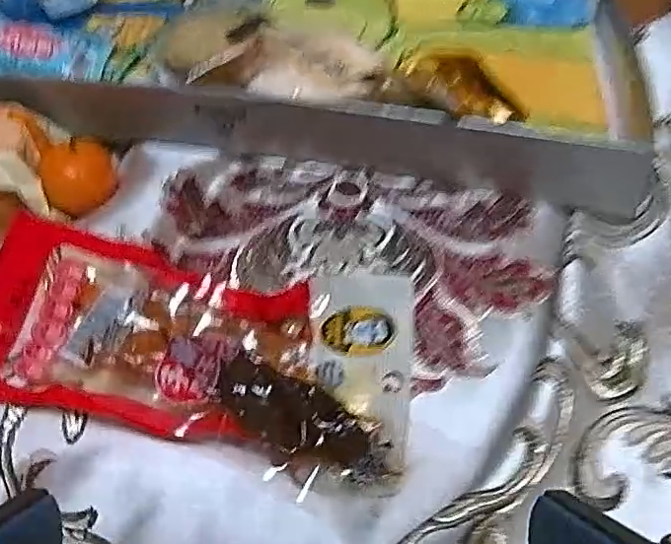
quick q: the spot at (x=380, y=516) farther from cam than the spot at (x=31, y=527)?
Yep.

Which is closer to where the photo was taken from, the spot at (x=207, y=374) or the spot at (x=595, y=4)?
The spot at (x=207, y=374).

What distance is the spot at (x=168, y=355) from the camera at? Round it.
25 cm.

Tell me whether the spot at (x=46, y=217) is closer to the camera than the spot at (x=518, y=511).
Nope.

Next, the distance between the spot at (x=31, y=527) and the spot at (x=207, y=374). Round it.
13 cm.

